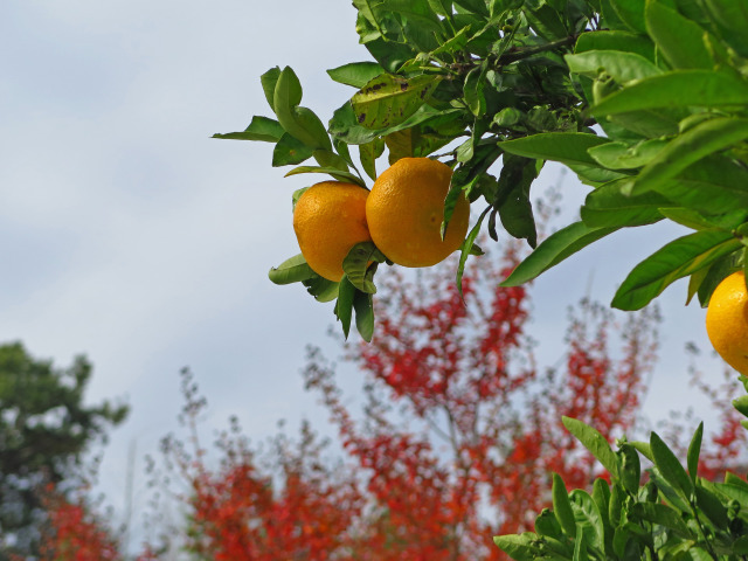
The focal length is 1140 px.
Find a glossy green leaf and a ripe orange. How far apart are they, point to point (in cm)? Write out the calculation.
Glossy green leaf: at (672, 267), depth ~ 65.1 cm
Ripe orange: at (415, 213), depth ~ 72.0 cm
Gap in the image plane ~ 14.9 cm
Depth gap = 72.0 - 65.1 = 6.9 cm
Total distance = sqrt(gap in the image plane**2 + depth gap**2) = sqrt(14.9**2 + 6.9**2) = 16.4 cm
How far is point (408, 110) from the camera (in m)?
0.72
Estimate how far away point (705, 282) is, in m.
0.73
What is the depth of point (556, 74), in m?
0.74
